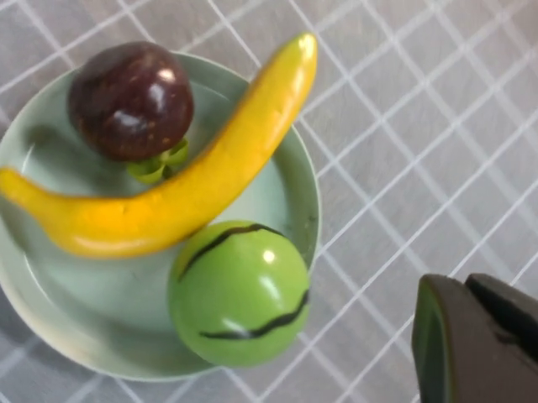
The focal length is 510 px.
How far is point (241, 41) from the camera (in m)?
0.330
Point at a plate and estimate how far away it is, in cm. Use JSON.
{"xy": [99, 311], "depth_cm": 28.9}
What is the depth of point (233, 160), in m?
0.276
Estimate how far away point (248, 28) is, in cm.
33.3
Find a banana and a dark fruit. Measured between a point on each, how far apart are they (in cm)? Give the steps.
Banana: pixel (145, 222), depth ~ 26.7 cm
Dark fruit: pixel (129, 101), depth ~ 25.5 cm
Gap across the image ~ 6.1 cm
Depth gap = 26.7 - 25.5 = 1.2 cm
Total distance = sqrt(gap across the image**2 + depth gap**2) = sqrt(6.1**2 + 1.2**2) = 6.2 cm
